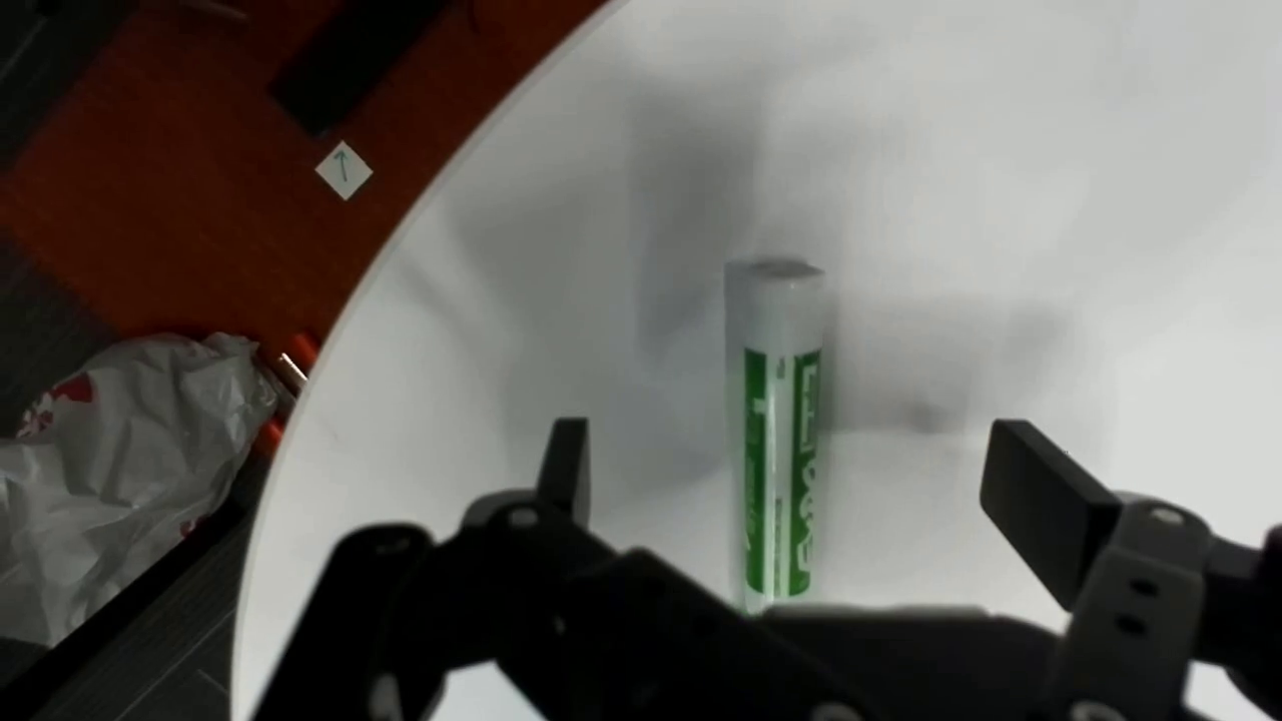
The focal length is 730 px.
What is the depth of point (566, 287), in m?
0.18
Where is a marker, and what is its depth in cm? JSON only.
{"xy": [781, 430], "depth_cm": 16.7}
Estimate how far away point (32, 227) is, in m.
0.88
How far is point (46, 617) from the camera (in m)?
0.75
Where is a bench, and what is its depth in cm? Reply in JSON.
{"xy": [401, 472], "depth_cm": 19.2}
